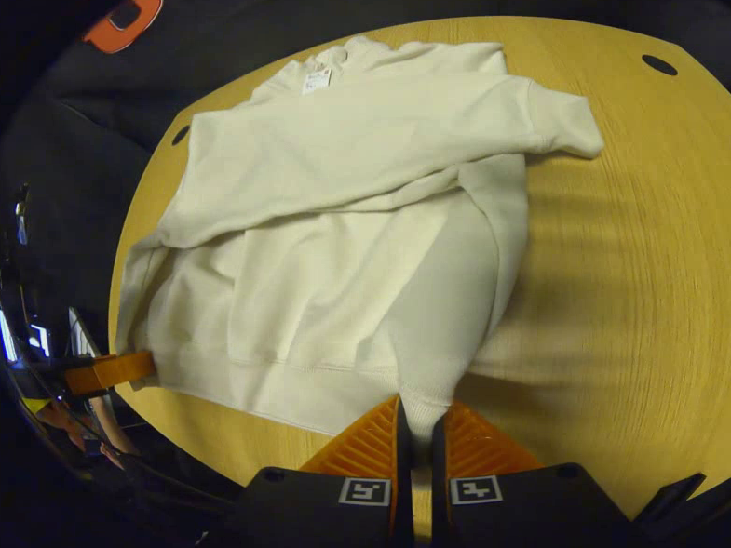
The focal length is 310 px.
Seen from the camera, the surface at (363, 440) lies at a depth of 10 cm.
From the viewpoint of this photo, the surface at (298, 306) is 24 cm away.
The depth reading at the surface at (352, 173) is 24 cm.
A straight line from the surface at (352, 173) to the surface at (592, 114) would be 24 cm long.
